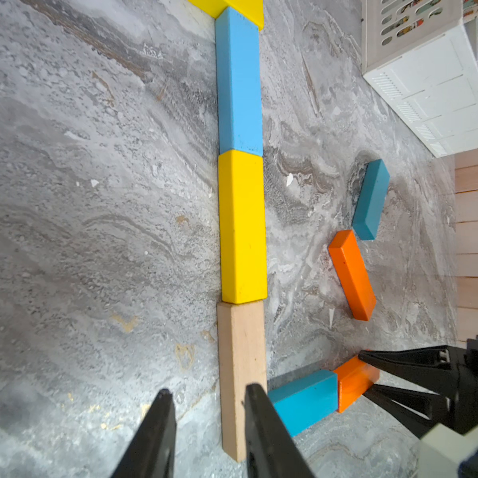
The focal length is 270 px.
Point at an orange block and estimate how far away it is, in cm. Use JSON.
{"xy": [343, 247], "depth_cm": 24.7}
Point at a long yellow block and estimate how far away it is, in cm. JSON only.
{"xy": [239, 166], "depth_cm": 16.7}
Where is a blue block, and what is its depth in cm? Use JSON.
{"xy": [236, 34], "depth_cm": 17.1}
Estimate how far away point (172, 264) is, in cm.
15.3
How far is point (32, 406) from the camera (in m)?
0.11
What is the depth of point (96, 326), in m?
0.13
